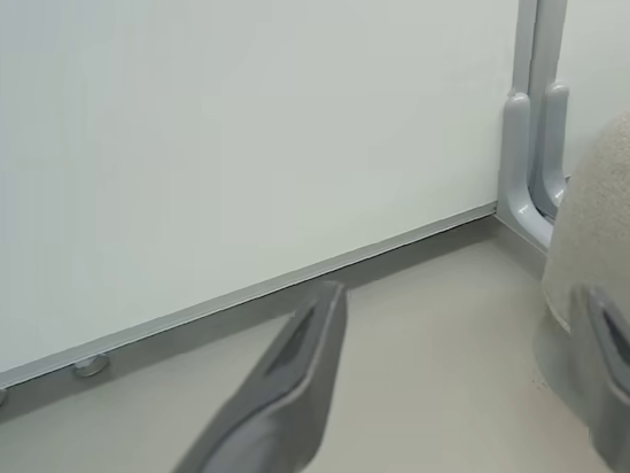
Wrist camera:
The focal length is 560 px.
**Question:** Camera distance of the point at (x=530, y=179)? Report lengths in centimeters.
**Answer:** 76.7 cm

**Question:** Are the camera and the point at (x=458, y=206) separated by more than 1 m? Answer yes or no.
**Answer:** No

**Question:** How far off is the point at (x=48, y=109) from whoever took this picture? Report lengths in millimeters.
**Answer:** 488 mm

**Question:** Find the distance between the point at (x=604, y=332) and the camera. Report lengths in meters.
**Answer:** 0.090 m

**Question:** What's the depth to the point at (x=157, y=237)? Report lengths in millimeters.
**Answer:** 578 mm

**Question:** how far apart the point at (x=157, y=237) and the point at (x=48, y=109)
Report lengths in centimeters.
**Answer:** 14.4 cm

